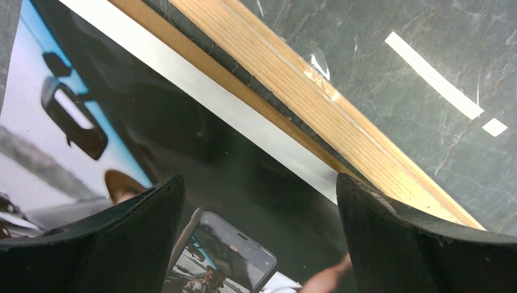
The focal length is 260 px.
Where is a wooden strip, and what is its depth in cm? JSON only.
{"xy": [227, 21], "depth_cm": 13.6}
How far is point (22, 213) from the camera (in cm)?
21.8
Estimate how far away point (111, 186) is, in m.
0.185
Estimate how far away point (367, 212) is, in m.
0.104
